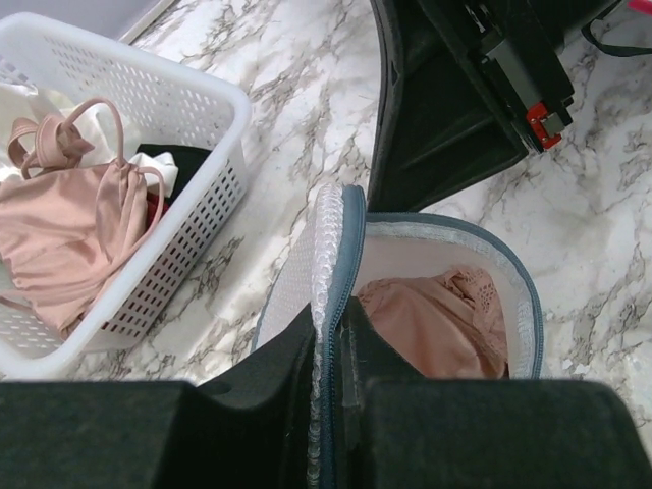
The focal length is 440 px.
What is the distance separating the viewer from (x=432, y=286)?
0.720 feet

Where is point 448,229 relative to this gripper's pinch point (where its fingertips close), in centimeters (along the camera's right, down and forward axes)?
(5.0, -2.7, 3.6)

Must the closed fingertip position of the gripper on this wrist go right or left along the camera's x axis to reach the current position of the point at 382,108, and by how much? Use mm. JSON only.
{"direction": "right", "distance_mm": 23}

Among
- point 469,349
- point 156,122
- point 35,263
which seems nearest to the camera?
point 469,349

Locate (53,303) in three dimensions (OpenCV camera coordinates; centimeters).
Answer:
(-19.4, 4.2, 32.6)

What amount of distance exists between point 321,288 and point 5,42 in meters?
0.54

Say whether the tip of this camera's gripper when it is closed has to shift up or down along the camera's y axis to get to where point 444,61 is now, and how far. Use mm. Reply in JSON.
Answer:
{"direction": "up", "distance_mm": 92}

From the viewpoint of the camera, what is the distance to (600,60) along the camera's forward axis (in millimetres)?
421

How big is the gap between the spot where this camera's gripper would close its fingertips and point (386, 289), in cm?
8.1

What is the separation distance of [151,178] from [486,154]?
0.29 metres

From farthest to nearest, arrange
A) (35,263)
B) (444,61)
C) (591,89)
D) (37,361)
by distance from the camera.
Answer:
(591,89)
(35,263)
(37,361)
(444,61)

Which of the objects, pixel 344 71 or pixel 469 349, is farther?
pixel 344 71

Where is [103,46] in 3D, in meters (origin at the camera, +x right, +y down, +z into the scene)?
(-0.209, -0.187, 0.429)

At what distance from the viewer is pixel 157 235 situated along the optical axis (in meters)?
0.32

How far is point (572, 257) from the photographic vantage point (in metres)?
0.35

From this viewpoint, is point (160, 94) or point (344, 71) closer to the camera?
point (160, 94)

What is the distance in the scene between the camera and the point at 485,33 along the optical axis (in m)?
0.16

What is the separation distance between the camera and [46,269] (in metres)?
0.35

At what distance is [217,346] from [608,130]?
40.2 centimetres

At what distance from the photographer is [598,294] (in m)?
0.33

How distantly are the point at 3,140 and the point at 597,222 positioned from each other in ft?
1.60

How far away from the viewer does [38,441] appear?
0.03 metres

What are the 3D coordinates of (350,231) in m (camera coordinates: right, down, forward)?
(0.008, -0.004, 0.131)

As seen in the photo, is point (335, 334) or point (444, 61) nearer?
point (335, 334)

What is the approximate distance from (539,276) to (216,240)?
0.960 ft

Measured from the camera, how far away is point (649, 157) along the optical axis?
369 millimetres

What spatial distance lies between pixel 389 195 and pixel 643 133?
31.7cm
